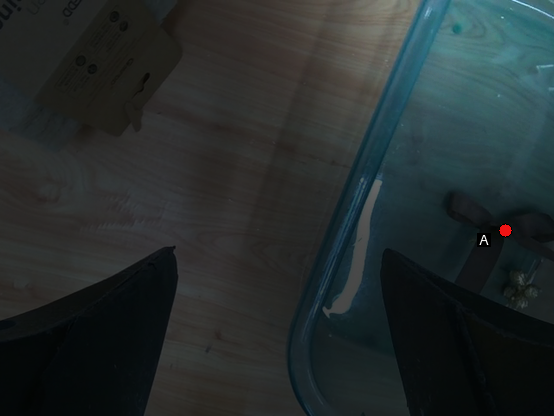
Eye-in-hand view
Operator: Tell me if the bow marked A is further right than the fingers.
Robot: yes
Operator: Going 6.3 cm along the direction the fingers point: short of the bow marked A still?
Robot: yes
